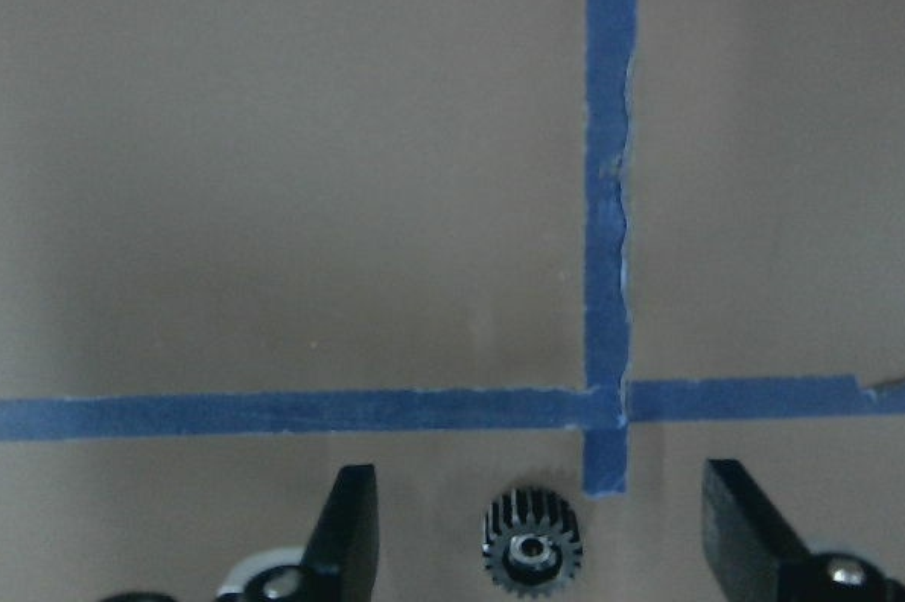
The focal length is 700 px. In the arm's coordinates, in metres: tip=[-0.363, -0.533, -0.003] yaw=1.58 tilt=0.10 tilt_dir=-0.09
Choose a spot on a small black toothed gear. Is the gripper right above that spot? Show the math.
Small black toothed gear: pixel (533, 541)
Where the gripper would land: (536, 492)
Error right in the picture ≈ -0.001 m
Error up in the picture ≈ -0.013 m
Picture right, in the arm's axes = (cos(yaw), sin(yaw)) = (cos(1.58), sin(1.58)) = (-0.009, 1.000)
Picture up, in the arm's axes = (-sin(yaw), cos(yaw)) = (-1.000, -0.009)
Move = error right × picture right + error up × picture up = -0.001 × (-0.009, 1.000) + (-0.013) × (-1.000, -0.009) = (0.013, -0.001) m
Target = tip + move = (-0.363, -0.533) + (0.013, -0.001) = (-0.350, -0.534) m
Length of the move = √(0.013² + (-0.001)²) = 0.013 m
Lined up (within 0.02 m)? 0.013 < 0.02, so yes
